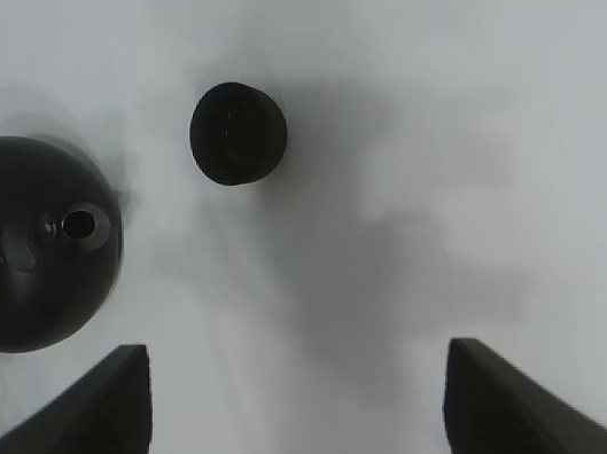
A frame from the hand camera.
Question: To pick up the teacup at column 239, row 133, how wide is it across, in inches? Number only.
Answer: 1.9

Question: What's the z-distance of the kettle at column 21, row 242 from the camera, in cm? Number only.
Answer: 29.3

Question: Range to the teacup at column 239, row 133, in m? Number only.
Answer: 0.295

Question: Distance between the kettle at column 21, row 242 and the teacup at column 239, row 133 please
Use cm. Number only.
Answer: 12.4

